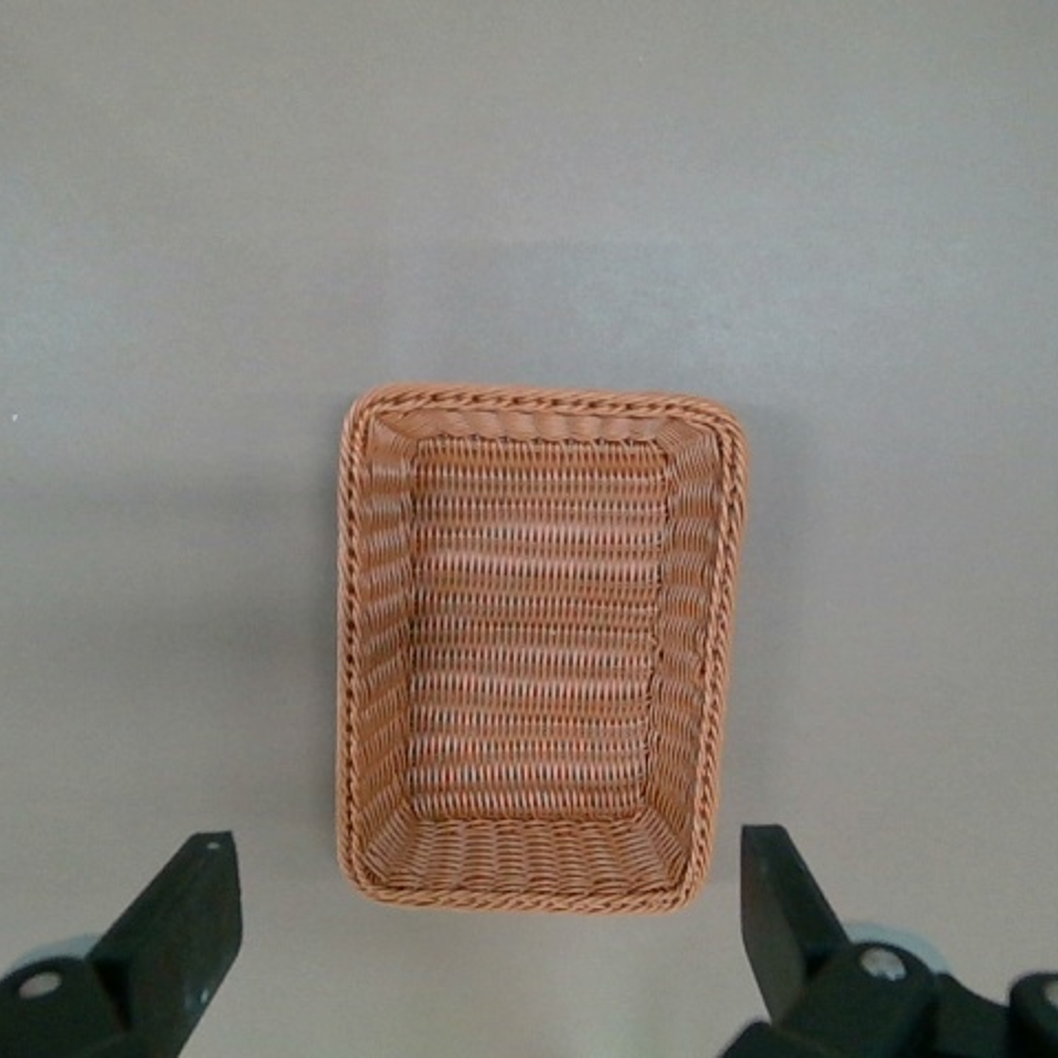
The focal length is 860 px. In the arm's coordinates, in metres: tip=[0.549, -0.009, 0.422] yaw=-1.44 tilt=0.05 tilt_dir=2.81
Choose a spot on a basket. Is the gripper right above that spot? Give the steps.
Basket: at (538, 556)
Going straight down, the gripper lands at: (537, 523)
Offset right in the image ≈ 0.000 m
Offset up in the image ≈ -0.022 m
Image right, in the arm's axes = (cos(yaw), sin(yaw)) = (cos(-1.44), sin(-1.44)) = (0.130, -0.991)
Image up, in the arm's axes = (-sin(yaw), cos(yaw)) = (0.991, 0.130)
Move = offset right × image right + offset up × image up = 0.000 × (0.130, -0.991) + (-0.022) × (0.991, 0.130) = (-0.022, -0.003) m
Target = tip + move = (0.549, -0.009) + (-0.022, -0.003) = (0.527, -0.012) m
Length of the move = √((-0.022)² + (-0.003)²) = 0.022 m
Lined up (within 0.02 m)? 0.022 ≥ 0.02, so no
